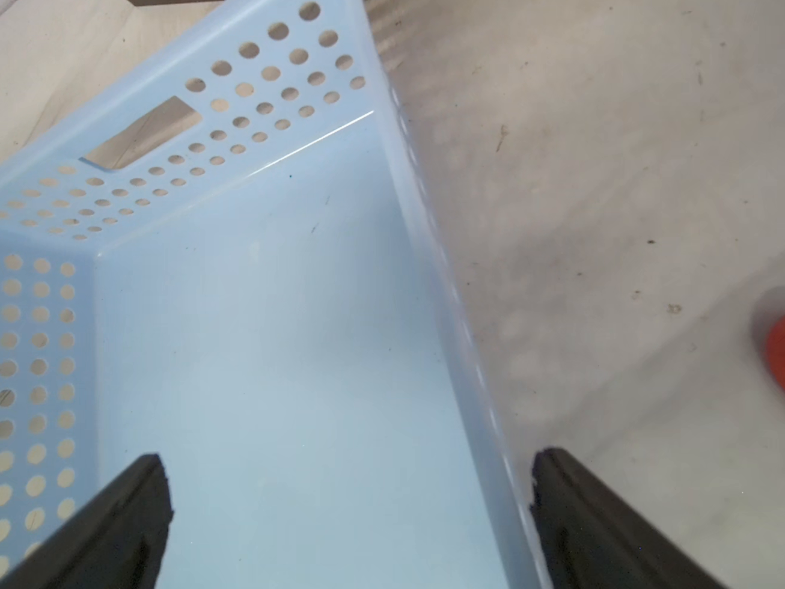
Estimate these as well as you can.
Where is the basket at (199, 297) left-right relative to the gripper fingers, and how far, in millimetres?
The side-to-side move that centers the gripper on the basket at (199, 297) is 91 mm left.
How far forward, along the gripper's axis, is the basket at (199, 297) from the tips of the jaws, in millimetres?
The fingertips would draw level with the basket at (199, 297) after a forward move of 142 mm.
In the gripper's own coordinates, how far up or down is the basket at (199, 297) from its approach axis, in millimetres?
The TCP, moving up or down in the gripper frame to center on the basket at (199, 297), needs to go 49 mm down.
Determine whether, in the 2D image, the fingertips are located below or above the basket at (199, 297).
The fingertips appear below the basket at (199, 297) in the 2D image.
